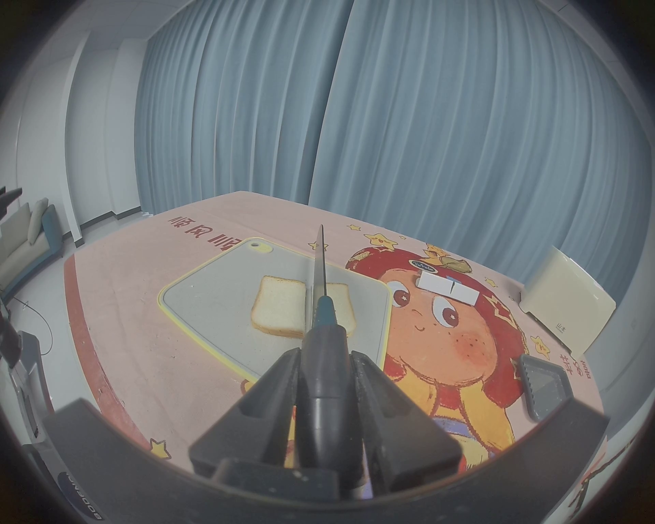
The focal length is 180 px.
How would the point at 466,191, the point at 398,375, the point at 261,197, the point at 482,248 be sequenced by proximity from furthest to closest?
the point at 482,248
the point at 466,191
the point at 261,197
the point at 398,375

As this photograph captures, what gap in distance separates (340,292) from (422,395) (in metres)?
0.14

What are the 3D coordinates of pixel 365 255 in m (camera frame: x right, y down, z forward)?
(0.073, -0.013, 0.336)

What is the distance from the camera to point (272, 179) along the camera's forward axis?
1.03m

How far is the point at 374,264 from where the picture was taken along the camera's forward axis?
0.31m

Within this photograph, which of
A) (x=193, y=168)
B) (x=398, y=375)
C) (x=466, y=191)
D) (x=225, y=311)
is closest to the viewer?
(x=398, y=375)

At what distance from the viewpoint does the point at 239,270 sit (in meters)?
0.23

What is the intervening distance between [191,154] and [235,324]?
6.012 ft

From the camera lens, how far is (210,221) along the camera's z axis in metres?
0.34

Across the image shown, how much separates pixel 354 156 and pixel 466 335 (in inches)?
36.04

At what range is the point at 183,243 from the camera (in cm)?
25.7

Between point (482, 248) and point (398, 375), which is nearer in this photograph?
point (398, 375)

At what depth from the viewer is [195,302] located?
168 mm

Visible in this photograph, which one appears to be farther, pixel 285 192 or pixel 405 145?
pixel 285 192

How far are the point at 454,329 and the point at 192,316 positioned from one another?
0.32m

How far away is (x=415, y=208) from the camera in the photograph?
2.856 ft

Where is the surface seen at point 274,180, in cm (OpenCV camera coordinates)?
(-32.8, -51.0, 103.4)

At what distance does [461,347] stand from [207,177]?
1806 millimetres

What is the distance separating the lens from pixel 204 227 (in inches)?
12.56

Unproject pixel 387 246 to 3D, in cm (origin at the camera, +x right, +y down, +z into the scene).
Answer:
(13.8, -3.6, 39.2)

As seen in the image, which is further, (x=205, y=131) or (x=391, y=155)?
(x=205, y=131)

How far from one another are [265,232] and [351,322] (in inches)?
9.82

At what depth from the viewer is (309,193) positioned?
1039 millimetres
